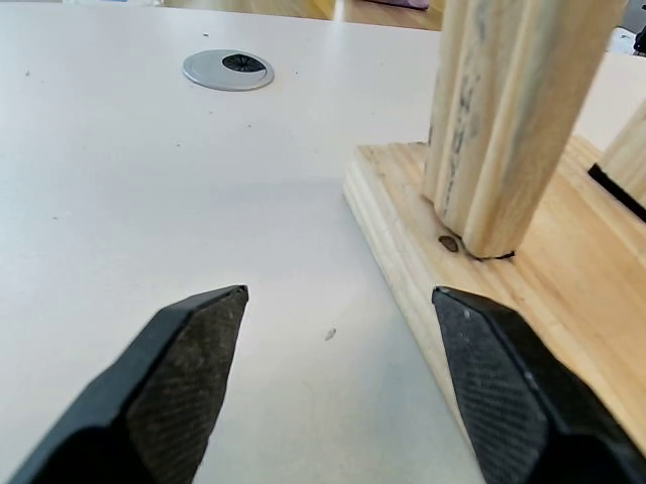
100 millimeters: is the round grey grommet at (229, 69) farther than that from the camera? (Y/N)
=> Y
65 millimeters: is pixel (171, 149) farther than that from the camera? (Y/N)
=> Y
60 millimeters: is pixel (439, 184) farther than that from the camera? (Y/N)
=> Y
